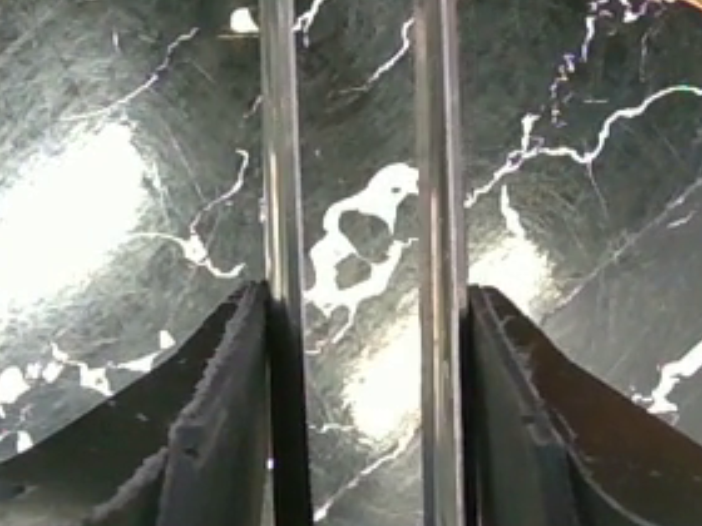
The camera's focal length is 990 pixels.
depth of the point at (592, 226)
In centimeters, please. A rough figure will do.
26
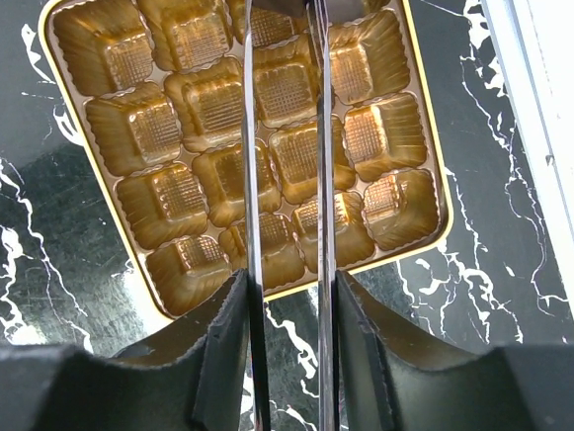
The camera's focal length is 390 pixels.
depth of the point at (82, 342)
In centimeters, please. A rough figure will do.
28
